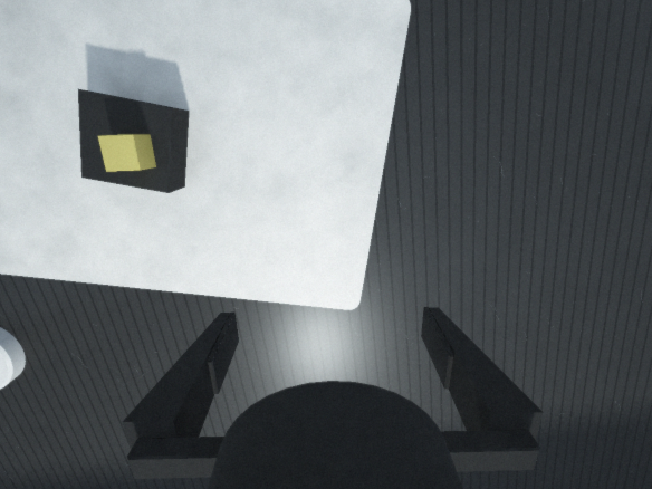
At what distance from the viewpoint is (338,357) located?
414mm

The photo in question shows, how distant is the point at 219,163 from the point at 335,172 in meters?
0.121

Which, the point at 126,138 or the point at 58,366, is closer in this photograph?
the point at 126,138

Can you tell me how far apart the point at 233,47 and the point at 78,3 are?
141mm

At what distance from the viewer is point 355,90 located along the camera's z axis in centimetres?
31.4

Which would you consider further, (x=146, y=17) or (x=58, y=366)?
(x=58, y=366)

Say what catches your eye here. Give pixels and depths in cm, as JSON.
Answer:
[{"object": "box", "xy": [134, 121], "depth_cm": 28.4}, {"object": "cube", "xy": [127, 152], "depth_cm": 26.5}]

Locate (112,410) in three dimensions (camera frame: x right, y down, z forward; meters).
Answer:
(-0.286, 0.222, 0.437)

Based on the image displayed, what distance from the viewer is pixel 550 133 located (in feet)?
1.080

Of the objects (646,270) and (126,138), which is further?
(646,270)

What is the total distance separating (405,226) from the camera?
0.359 m

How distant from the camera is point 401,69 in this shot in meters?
0.309

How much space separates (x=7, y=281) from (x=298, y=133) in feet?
1.242

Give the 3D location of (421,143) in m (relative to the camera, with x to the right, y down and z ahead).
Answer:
(0.098, -0.104, 0.331)

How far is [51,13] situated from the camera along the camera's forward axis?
29.1 cm

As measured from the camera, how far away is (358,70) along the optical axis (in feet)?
1.013

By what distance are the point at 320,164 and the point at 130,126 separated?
17.7 centimetres

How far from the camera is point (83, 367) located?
0.415m
